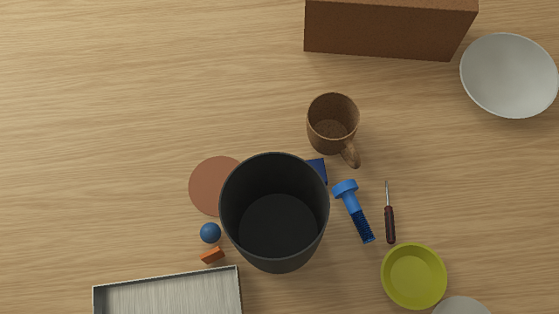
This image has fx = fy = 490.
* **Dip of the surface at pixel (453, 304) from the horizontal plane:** 0 deg
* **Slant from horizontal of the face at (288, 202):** 0 deg
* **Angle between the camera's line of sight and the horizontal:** 70 deg
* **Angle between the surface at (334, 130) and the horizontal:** 0 deg
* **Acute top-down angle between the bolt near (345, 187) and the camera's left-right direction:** 68 deg
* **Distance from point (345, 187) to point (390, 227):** 0.087 metres
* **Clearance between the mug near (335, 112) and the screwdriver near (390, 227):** 0.051 metres
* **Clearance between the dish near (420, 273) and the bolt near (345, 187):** 0.024 metres
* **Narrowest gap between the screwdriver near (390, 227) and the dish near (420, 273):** 0.009 metres
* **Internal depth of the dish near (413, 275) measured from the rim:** 0.015 metres
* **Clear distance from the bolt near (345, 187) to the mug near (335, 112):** 0.014 metres
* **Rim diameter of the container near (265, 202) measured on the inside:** 0.121 metres
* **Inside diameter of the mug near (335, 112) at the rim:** 0.071 metres
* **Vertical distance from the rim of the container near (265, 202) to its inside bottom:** 0.164 metres
